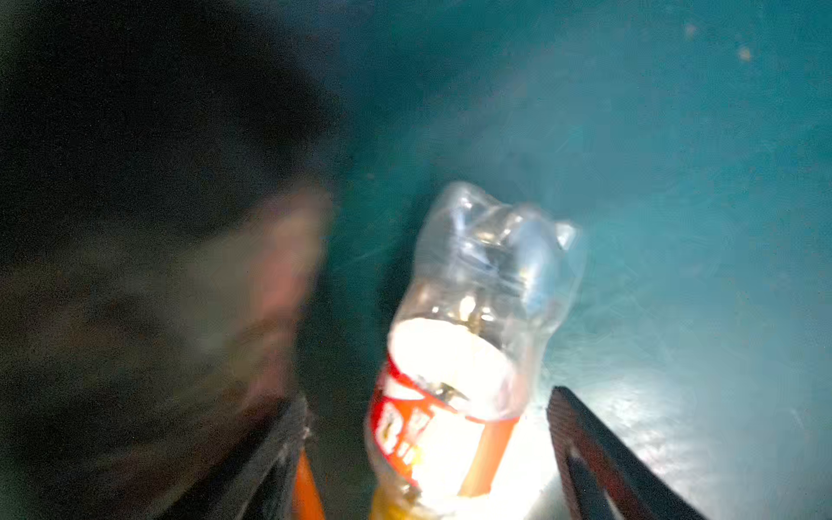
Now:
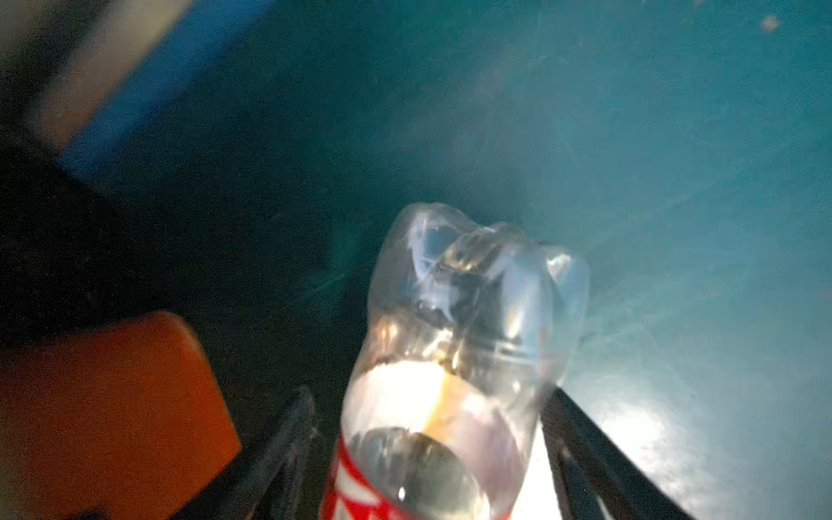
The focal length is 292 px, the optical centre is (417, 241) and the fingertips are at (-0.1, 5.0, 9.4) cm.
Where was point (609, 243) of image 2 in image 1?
[607, 226]
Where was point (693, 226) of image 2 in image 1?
[676, 216]
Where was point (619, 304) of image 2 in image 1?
[614, 279]
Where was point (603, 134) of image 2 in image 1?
[605, 138]
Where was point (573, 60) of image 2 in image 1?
[584, 77]
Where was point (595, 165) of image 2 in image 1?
[598, 162]
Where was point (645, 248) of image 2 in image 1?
[636, 233]
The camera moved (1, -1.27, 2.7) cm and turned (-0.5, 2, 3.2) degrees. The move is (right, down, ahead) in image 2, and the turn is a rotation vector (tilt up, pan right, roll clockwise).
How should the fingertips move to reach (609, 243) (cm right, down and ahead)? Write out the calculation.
Match in image 1: (607, 226)
Lens distortion: small
Without the rotation = (607, 226) rotated by (0.5, -2, -3.2) degrees = (592, 214)
Parallax in y = 214 − 243 = -29 px
Pixels from centre = 214 − 241 = -27 px
Depth = (focal length × move down − pixels from centre × move ahead) ÷ parallax = (292 × (-1.27) − (-27) × 2.7) ÷ (-29) = (-370.84 − (-72.9)) ÷ (-29) = -297.94 ÷ (-29) = 10.3 cm
Right of the camera = (x − centre x) × depth ÷ focal length = (609 − 417) × 10.3 ÷ 292 = 6.8 cm
Down from the camera = (y − centre y) × depth ÷ focal length = (243 − 241) × 10.3 ÷ 292 = 0.1 cm
From the fingertips = (right, down, depth) − fingertips = (6.8, 0.1, 10.3) − (-0.1, 5.0, 9.4) = (6.9, -4.9, 0.9) cm
If I closed now, would that point be between the fingertips? no
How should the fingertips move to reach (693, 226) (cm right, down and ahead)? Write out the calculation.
Match in image 1: (676, 216)
Lens distortion: small
Without the rotation = (676, 216) rotated by (0.5, -2, -3.2) degrees = (657, 200)
Parallax in x = 657 − 693 = -36 px
Pixels from centre = 657 − 417 = 240 px
Depth = (focal length × move right − pixels from centre × move ahead) ÷ parallax = (292 × 1 − 240 × 2.7) ÷ (-36) = (292 − 648) ÷ (-36) = -356 ÷ (-36) = 9.9 cm
Right of the camera = (x − centre x) × depth ÷ focal length = (693 − 417) × 9.9 ÷ 292 = 9.4 cm
Down from the camera = (y − centre y) × depth ÷ focal length = (226 − 241) × 9.9 ÷ 292 = -0.5 cm
From the fingertips = (right, down, depth) − fingertips = (9.4, -0.5, 9.9) − (-0.1, 5.0, 9.4) = (9.5, -5.5, 0.5) cm
If I closed now, would that point be between the fingertips? no
